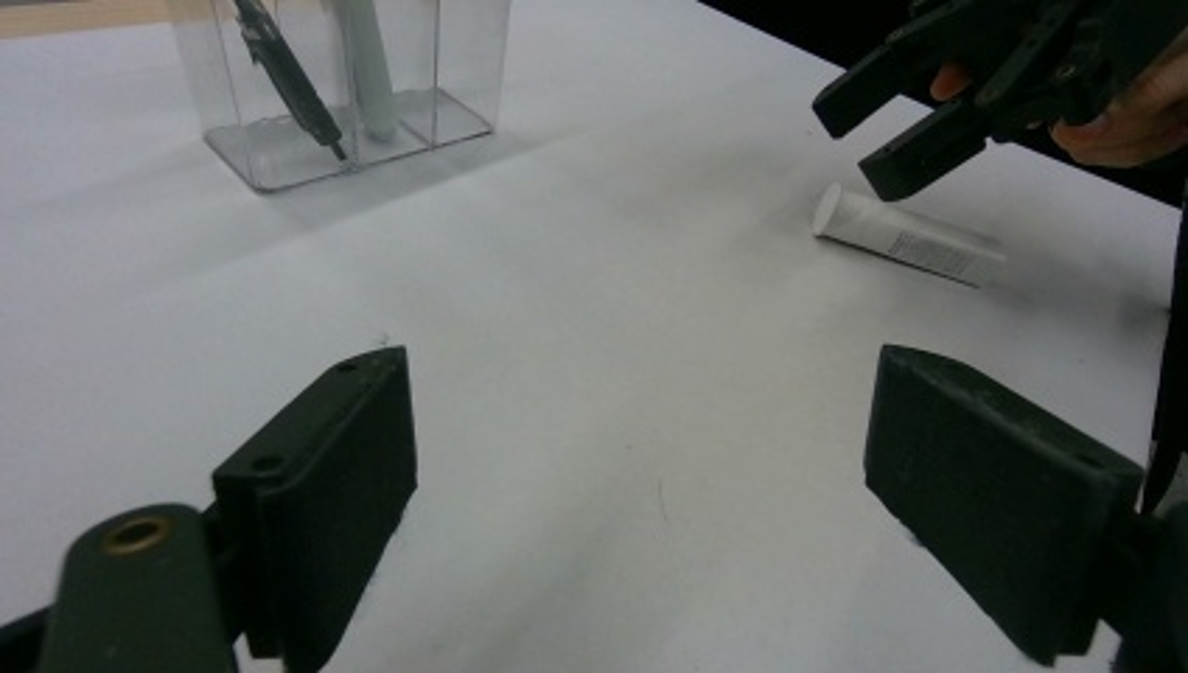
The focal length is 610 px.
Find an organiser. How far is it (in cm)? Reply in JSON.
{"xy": [340, 85], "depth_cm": 24.1}
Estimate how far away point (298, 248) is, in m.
0.230
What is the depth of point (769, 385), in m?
0.228
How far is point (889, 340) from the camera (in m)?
0.263
